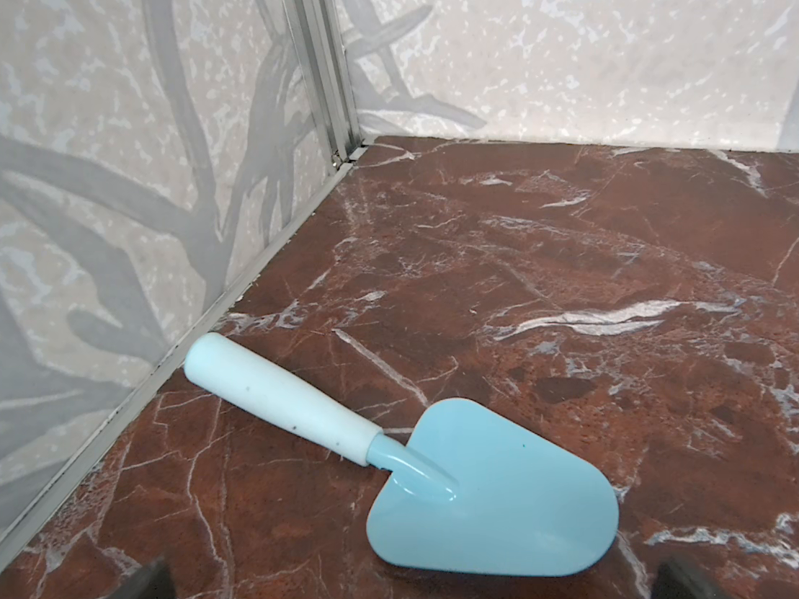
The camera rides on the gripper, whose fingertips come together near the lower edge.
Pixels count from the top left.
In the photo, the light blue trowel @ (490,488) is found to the right of the gripper.
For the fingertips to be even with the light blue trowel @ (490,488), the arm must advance 8.1 centimetres.
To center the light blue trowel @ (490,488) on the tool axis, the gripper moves 3.2 centimetres to the right and 5.7 centimetres down.
